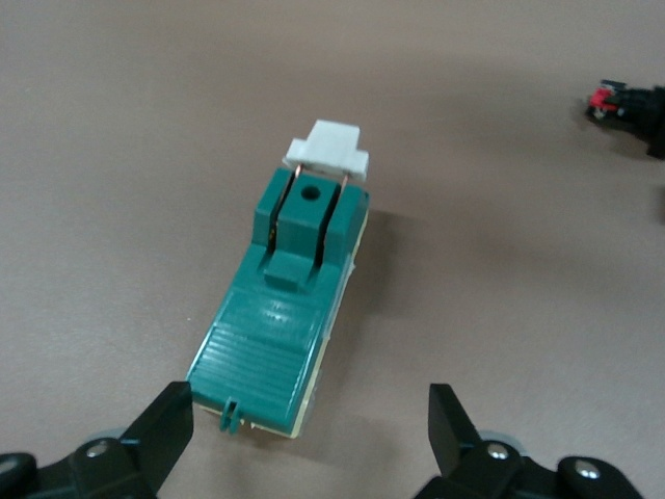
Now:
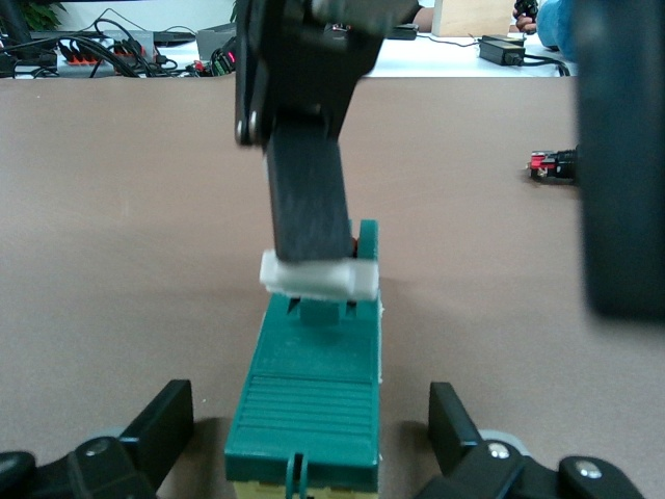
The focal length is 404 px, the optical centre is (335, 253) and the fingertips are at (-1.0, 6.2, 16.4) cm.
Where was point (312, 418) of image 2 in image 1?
[250, 375]
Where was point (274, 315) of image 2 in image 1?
[245, 270]
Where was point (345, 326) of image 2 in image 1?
[301, 293]
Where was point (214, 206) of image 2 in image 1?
[234, 104]
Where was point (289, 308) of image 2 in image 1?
[261, 263]
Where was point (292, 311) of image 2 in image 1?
[263, 267]
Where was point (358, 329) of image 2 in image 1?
[313, 296]
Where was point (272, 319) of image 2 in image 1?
[243, 274]
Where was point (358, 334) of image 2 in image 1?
[310, 302]
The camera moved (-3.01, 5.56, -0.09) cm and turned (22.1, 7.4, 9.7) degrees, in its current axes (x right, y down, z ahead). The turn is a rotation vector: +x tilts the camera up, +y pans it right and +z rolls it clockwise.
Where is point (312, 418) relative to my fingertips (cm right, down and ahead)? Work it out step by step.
Same point in image 1: (250, 375)
Lens distortion: small
With the camera's turn undone = (250, 375) rotated by (-22.1, -7.4, -9.7) degrees = (209, 612)
Disparity in y = 612 - 418 = 194 px
Pixels from centre = 612 - 253 = 359 px
Depth = (focal length * move down - pixels from centre * move ahead) / disparity = (404 * 5.56 - 359 * (-0.09)) / 194 = (2246.24 - (-32.31)) / 194 = 2278.55 / 194 = 11.7 cm
Right of the camera = (x - centre x) * depth / focal length = (312 - 335) * 11.7 / 404 = -0.7 cm
Down from the camera = (y - centre y) * depth / focal length = (418 - 253) * 11.7 / 404 = 4.8 cm
Offset = (right, down, depth) - fingertips = (-0.7, 4.8, 11.7) - (-1.0, 6.2, 16.4) = (0.3, -1.4, -4.7) cm
Is that point where the fingertips would close? maybe
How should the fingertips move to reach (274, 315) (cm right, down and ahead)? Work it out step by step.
Same point in image 1: (245, 270)
Lens distortion: small
With the camera's turn undone = (245, 270) rotated by (-22.1, -7.4, -9.7) degrees = (194, 464)
Disparity in y = 464 - 315 = 149 px
Pixels from centre = 464 - 253 = 211 px
Depth = (focal length * move down - pixels from centre * move ahead) / disparity = (404 * 5.56 - 211 * (-0.09)) / 149 = (2246.24 - (-18.99)) / 149 = 2265.23 / 149 = 15.2 cm
Right of the camera = (x - centre x) * depth / focal length = (274 - 335) * 15.2 / 404 = -2.3 cm
Down from the camera = (y - centre y) * depth / focal length = (315 - 253) * 15.2 / 404 = 2.3 cm
Offset = (right, down, depth) - fingertips = (-2.3, 2.3, 15.2) - (-1.0, 6.2, 16.4) = (-1.3, -3.9, -1.2) cm
Is that point where the fingertips would close? no
